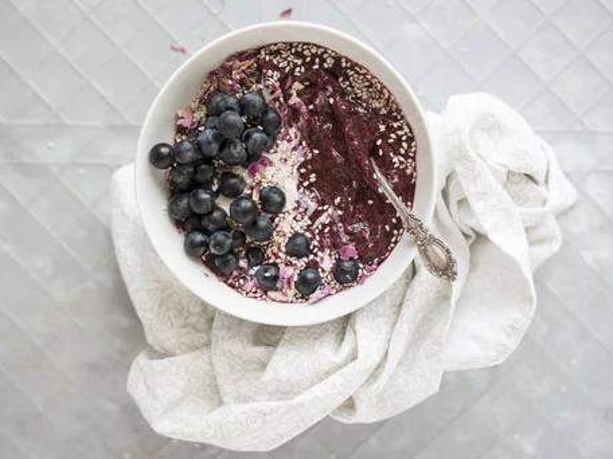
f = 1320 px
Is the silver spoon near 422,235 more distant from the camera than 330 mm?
yes
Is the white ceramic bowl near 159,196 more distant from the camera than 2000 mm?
no
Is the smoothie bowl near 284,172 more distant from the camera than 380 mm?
yes
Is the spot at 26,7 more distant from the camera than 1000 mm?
no
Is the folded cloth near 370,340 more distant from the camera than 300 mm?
yes
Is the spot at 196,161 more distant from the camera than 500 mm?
yes
